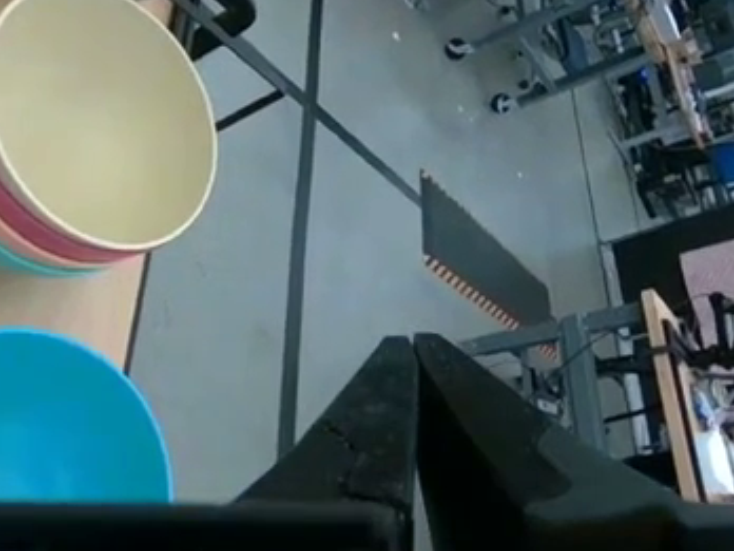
the point at [568, 210] depth value = 471 cm
camera-to-point at [705, 490] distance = 219 cm
deeper object, the point at [296, 254] vs the point at [11, 406] = the point at [296, 254]
farther target (the point at [606, 269], the point at [416, 81]) = the point at [606, 269]
camera range to the point at [597, 47] = 447 cm
Distance (the point at [597, 47], the point at [705, 490]) = 318 cm
